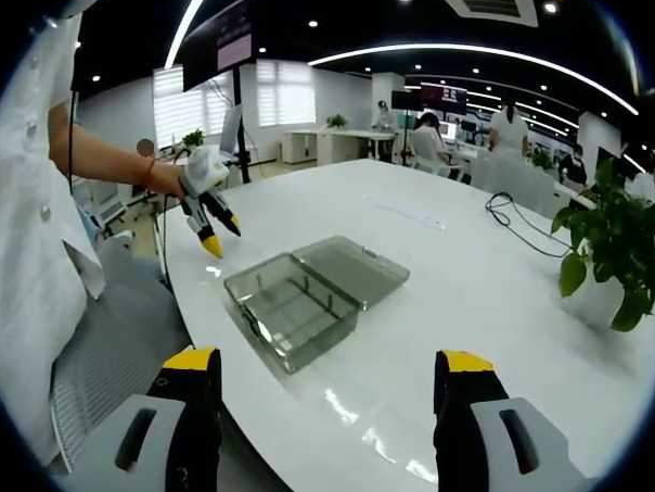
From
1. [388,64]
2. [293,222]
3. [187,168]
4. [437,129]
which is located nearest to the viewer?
[187,168]

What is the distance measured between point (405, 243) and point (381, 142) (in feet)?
13.36

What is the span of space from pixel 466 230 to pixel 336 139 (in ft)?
12.46

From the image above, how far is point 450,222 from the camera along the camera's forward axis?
573mm

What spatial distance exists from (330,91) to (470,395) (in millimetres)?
6626

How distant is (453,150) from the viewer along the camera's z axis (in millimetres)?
2233

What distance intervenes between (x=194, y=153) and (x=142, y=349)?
30.6cm

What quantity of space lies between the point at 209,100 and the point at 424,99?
4.23 metres

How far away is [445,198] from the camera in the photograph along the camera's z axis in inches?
29.56

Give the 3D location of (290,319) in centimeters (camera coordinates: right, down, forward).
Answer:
(-5.2, 10.2, 30.3)

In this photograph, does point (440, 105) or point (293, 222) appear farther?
point (440, 105)

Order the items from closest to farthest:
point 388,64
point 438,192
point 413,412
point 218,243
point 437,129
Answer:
point 413,412, point 218,243, point 438,192, point 437,129, point 388,64

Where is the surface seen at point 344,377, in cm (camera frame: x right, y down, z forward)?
(1.9, 14.8, 22.8)

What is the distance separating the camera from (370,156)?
14.125 feet

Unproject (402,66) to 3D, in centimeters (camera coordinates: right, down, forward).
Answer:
(192.9, -462.5, 434.6)

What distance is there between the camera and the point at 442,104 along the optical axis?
2072 mm

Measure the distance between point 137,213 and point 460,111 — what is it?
192.20 inches

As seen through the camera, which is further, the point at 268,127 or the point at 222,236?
the point at 268,127

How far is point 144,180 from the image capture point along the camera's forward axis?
31.7cm

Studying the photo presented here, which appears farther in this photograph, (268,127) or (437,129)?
(268,127)

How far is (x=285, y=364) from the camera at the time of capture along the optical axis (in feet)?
0.71

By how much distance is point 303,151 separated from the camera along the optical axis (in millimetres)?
4778

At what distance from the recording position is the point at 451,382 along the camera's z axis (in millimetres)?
98
